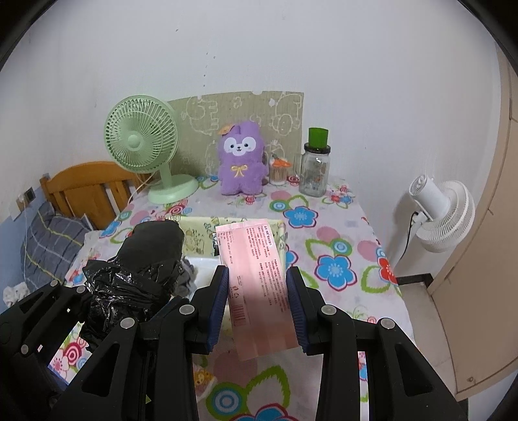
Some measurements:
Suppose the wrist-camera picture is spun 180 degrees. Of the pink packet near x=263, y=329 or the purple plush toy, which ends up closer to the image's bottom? The purple plush toy.
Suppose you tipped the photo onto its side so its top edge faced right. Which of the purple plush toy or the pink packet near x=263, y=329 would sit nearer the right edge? The purple plush toy.
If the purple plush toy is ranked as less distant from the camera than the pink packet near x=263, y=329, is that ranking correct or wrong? Wrong.
